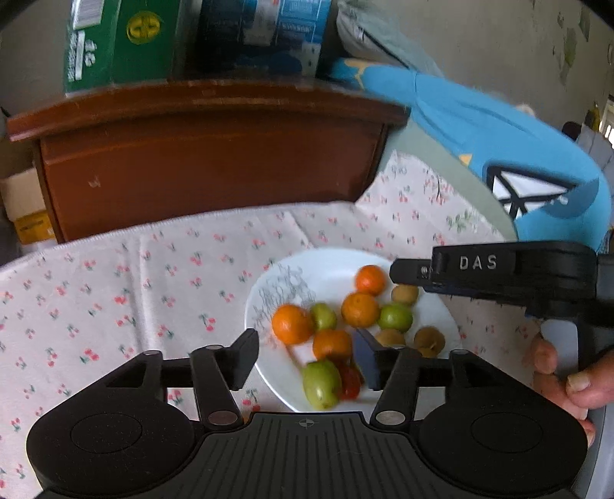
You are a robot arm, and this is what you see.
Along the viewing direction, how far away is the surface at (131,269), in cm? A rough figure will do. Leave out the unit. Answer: 26
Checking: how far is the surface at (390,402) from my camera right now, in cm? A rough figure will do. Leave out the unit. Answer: 7
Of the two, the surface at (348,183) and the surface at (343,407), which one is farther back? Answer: surface at (348,183)
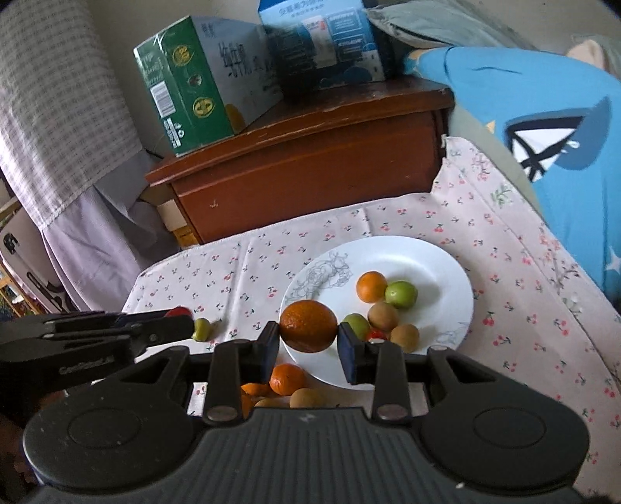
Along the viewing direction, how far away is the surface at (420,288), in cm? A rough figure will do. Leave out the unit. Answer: 30
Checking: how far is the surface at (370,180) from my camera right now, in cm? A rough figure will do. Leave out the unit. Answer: 43
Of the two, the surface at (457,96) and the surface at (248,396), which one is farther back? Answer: surface at (457,96)
